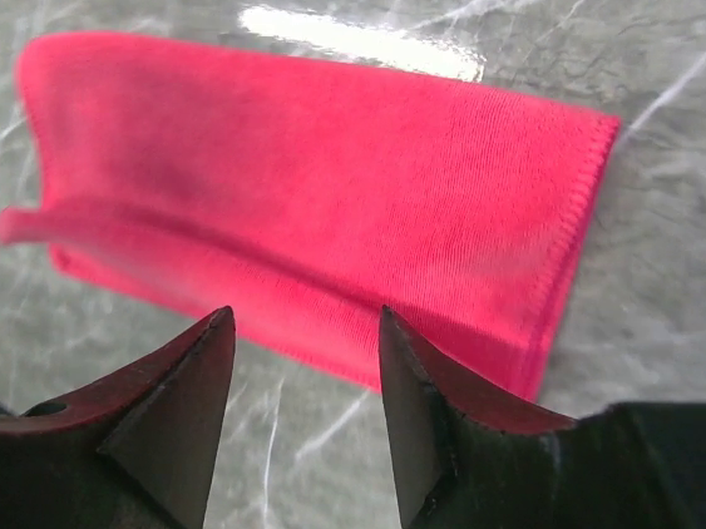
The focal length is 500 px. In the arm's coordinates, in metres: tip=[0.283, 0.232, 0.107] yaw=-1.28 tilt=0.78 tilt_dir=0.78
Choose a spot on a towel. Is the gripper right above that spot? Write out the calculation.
Towel: pixel (305, 193)
Where the gripper would land: (388, 268)
Gap right in the picture ≈ -0.041 m
Gap up in the picture ≈ 0.032 m
Picture right, in the arm's axes = (cos(yaw), sin(yaw)) = (cos(-1.28), sin(-1.28)) = (0.287, -0.958)
Picture up, in the arm's axes = (-sin(yaw), cos(yaw)) = (0.958, 0.287)
Move = gap right × picture right + gap up × picture up = -0.041 × (0.287, -0.958) + 0.032 × (0.958, 0.287) = (0.019, 0.048) m
New position = tip + move = (0.283, 0.232) + (0.019, 0.048) = (0.302, 0.280) m
Length of the move = √(0.019² + 0.048²) = 0.052 m
Lined up (within 0.02 m)? 0.052 ≥ 0.02, so no
